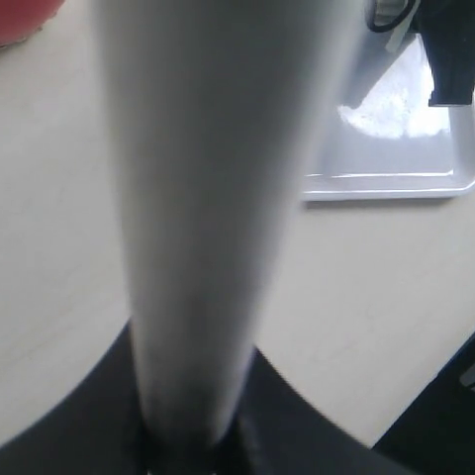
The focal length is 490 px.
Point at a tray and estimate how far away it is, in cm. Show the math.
Location: (393, 145)
Edge pixels: (390, 55), (394, 197)
Apparent size = √((394 - 390)² + (197 - 55)²) = 142 px
True size ≈ 11.1 cm
Distance = focal length · true size / apparent size = 490 · 11.1 / 142 = 38.3 cm
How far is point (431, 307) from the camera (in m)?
0.356
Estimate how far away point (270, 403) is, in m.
0.077
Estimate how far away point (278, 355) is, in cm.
31.9
